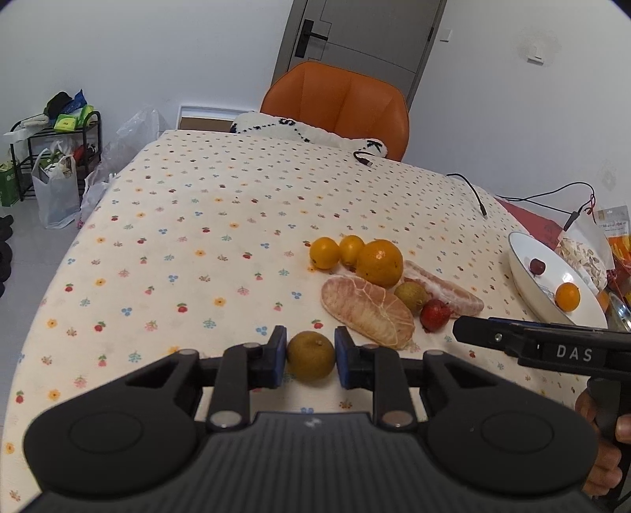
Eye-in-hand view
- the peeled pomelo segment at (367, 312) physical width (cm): 3.6
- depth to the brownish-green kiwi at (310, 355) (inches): 5.3
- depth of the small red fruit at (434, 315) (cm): 20.9
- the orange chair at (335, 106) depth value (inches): 34.8
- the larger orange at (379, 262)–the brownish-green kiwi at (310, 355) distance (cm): 10.8
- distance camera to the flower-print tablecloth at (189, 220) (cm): 24.6
